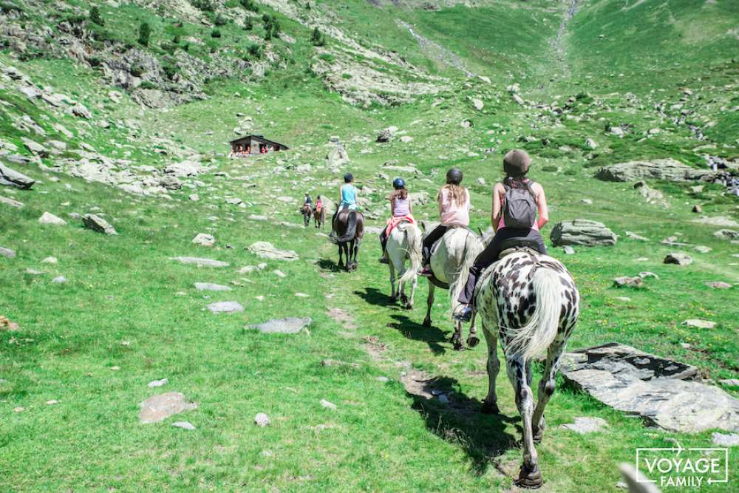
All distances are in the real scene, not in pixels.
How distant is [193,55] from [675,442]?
86.5 meters

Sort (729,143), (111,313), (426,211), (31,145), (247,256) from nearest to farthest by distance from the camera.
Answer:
(111,313)
(247,256)
(31,145)
(426,211)
(729,143)

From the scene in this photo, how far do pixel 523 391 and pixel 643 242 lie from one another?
76.4 ft

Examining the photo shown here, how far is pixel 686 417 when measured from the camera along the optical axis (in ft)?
21.9

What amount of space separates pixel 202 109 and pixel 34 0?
98.5 feet

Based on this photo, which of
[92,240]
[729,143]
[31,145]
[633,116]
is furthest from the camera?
[633,116]

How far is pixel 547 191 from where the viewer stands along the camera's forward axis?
4053cm

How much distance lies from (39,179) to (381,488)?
23002mm

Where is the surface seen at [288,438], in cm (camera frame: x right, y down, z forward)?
(-120, 284, 601)

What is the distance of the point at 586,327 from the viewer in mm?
12094

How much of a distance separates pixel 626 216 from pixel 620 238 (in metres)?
10.9

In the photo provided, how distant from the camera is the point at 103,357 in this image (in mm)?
7898

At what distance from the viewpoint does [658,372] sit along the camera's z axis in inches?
321

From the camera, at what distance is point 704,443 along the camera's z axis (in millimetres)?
6160

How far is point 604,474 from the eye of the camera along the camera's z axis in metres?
5.71

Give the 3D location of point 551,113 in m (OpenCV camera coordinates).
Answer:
(30.06, -21.95, 67.00)

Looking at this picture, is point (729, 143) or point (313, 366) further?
point (729, 143)

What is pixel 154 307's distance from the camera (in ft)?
35.3

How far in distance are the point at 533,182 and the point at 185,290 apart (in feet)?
33.6

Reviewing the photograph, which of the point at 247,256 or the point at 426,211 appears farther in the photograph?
the point at 426,211

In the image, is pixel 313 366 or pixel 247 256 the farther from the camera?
pixel 247 256

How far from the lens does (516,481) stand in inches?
220

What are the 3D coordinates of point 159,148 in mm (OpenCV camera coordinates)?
(-22124, -10301, 42875)
